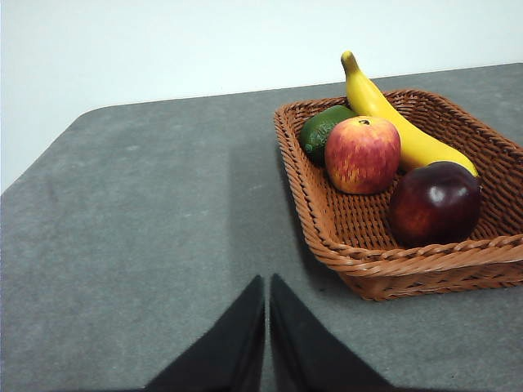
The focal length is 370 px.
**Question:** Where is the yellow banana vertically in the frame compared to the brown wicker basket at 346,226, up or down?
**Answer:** up

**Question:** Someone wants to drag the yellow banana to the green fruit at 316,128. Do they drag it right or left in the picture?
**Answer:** left

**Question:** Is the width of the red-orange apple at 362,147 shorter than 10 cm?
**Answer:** yes

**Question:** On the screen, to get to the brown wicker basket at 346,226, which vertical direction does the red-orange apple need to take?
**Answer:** down

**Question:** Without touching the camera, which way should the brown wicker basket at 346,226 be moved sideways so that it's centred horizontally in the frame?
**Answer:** left

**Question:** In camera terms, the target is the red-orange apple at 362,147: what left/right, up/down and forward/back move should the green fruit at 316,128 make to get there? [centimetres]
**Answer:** right: 3.1 cm, then down: 2.9 cm, then back: 6.6 cm

